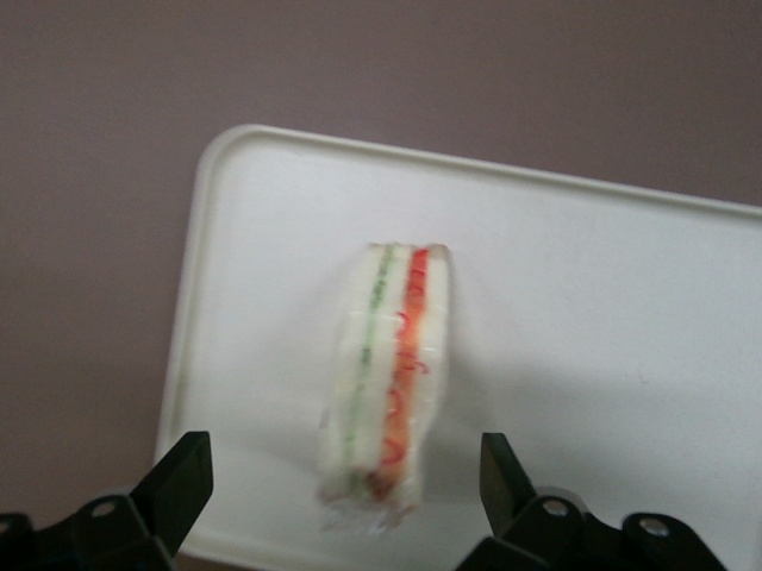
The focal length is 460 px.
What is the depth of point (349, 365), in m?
0.224
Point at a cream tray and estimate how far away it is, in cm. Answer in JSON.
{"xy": [595, 322], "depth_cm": 27.2}
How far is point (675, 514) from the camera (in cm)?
27.3
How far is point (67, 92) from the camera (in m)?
0.290
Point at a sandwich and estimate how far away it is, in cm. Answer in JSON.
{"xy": [387, 375], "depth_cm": 21.7}
